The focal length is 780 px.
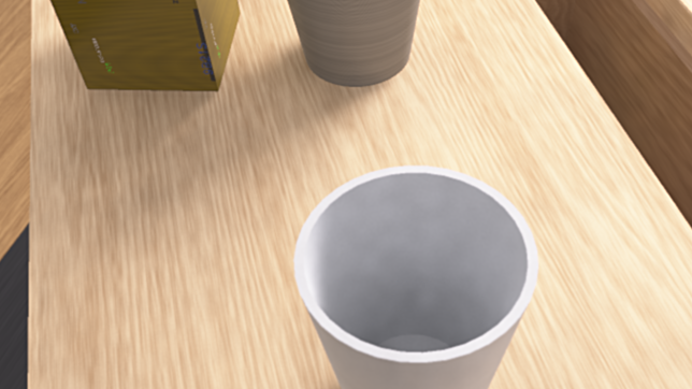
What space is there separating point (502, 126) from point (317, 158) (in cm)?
9.6

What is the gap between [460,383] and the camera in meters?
0.23

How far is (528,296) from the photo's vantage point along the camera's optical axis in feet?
0.74

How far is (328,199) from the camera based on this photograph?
25.4 cm

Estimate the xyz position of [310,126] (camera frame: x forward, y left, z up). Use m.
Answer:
(0.407, 0.019, 0.035)

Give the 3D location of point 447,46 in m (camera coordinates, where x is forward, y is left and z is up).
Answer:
(0.443, -0.058, 0.083)

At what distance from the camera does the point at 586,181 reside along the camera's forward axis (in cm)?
37.1

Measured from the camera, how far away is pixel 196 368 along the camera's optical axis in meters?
0.32

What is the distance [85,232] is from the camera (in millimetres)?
368

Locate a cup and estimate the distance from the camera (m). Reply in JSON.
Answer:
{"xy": [415, 296], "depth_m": 0.301}

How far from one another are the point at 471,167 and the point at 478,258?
4.61 inches

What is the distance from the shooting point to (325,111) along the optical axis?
0.41 meters

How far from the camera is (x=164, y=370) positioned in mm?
318
